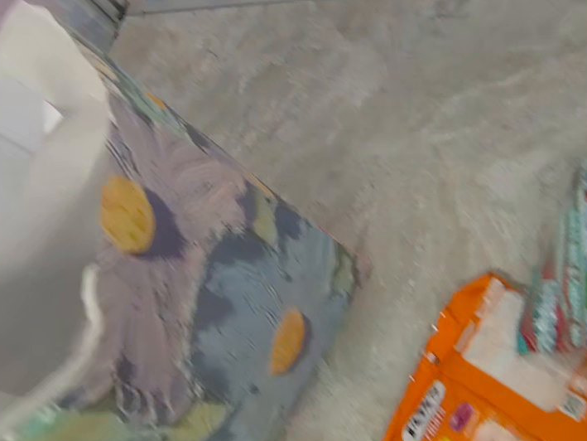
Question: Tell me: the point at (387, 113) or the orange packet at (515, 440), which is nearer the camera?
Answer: the orange packet at (515, 440)

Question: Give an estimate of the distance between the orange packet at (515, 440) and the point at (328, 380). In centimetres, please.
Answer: 14.4 cm

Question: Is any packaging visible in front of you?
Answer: Yes, there is packaging on the right side of your view.

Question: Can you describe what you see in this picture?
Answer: A slightly blurry view shows a grey stone-like surface with an orange packet and a red and green wrapper on the right, and on the left a purple and blue painted-looking surface with two yellow-orange rounded pieces beside a pale, blurry shape.

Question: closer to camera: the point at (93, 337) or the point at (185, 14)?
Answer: the point at (93, 337)

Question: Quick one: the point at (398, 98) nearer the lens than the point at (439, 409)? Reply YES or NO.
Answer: NO

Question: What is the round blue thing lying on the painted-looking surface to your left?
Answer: The round thing on that surface is yellow, not blue.

